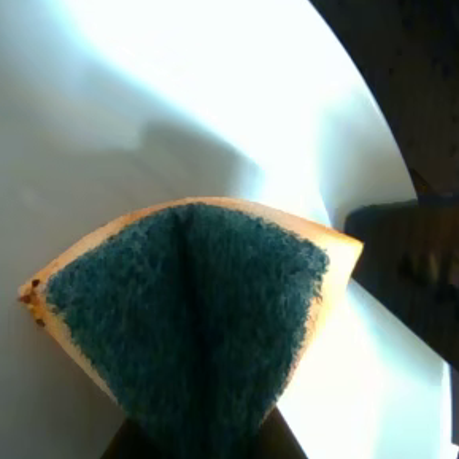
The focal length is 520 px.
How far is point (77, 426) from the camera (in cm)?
9.4
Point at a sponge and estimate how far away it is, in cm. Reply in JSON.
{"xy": [178, 302], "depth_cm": 7.6}
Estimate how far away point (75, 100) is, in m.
0.097
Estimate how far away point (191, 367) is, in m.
0.073
